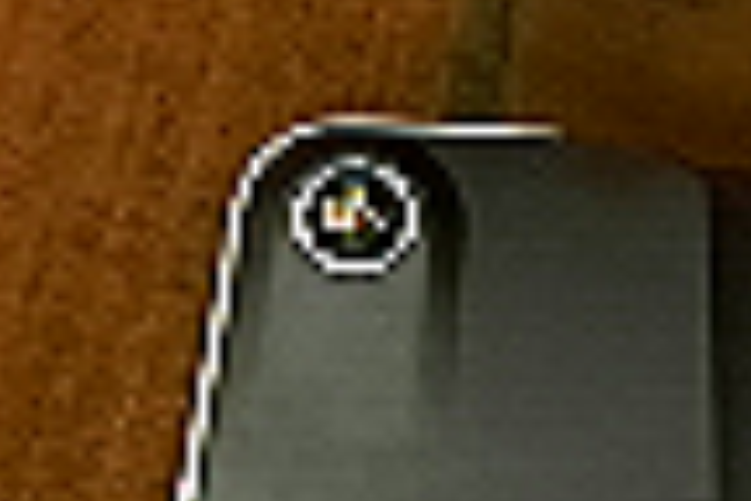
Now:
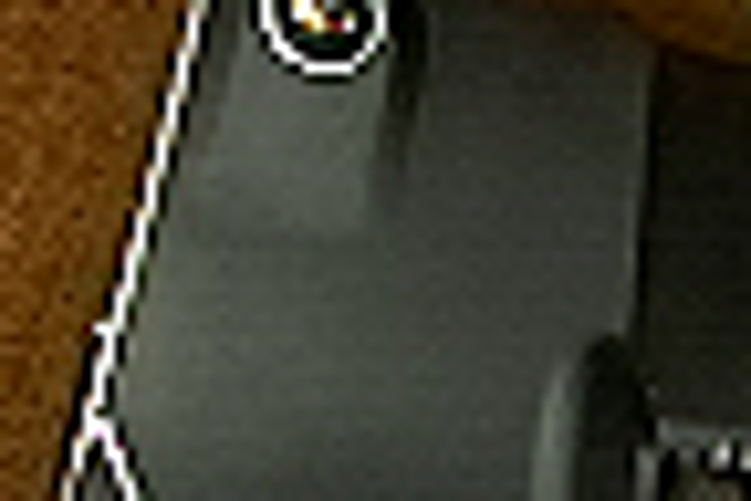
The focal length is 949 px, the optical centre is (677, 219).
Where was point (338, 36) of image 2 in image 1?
[371, 233]
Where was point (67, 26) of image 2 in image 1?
[159, 242]
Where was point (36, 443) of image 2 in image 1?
out of view
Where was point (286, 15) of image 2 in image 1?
[317, 222]
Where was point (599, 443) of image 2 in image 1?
out of view
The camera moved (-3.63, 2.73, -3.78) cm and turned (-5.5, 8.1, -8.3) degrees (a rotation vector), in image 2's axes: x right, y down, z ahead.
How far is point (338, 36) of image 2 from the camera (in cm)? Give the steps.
Match in image 1: (371, 233)
Lens distortion: small
Without the rotation = (371, 233) rotated by (5.5, -8.1, 8.3) degrees = (221, 83)
Shift in x = 221 - 338 = -117 px
Pixels from centre = 221 - 677 = -456 px
Depth = (focal length × move right - pixels from centre × move ahead) / shift = (949 × (-3.63) - (-456) × (-3.78)) / (-117) = (-3444.87 - 1723.68) / (-117) = -5168.55 / (-117) = 44.2 cm
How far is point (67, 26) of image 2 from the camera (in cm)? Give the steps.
Match in image 1: (159, 242)
Lens distortion: small
Without the rotation = (159, 242) rotated by (5.5, -8.1, 8.3) degrees = (-26, 56)
Shift in x = -26 - 67 = -93 px
Pixels from centre = -26 - 677 = -703 px
Depth = (focal length × move right - pixels from centre × move ahead) / shift = (949 × (-3.63) - (-703) × (-3.78)) / (-93) = (-3444.87 - 2657.34) / (-93) = -6102.21 / (-93) = 65.6 cm
